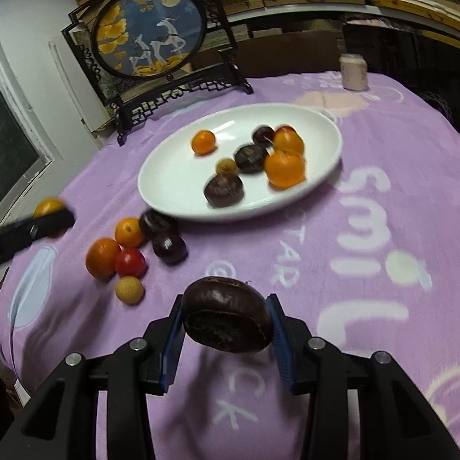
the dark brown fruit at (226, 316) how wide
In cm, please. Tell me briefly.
Around 4 centimetres, I'd say.
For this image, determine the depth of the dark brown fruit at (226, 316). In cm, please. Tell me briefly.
The dark brown fruit at (226, 316) sits about 9 centimetres away.
